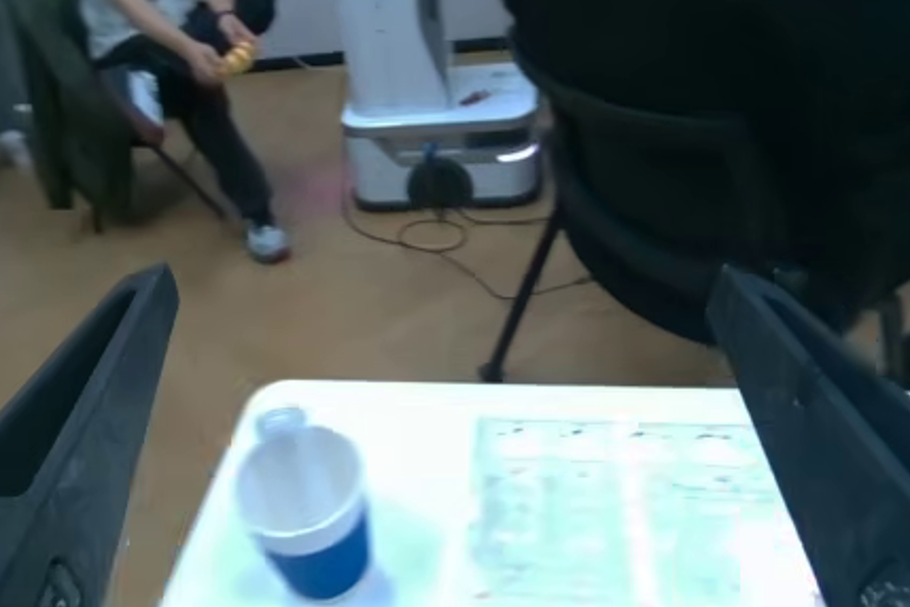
need width of the cup
a: 7 cm b: 10 cm
-> a
Along whichever side is longest, how long is the cup?
a: 44 cm b: 86 cm c: 11 cm d: 22 cm
-> c
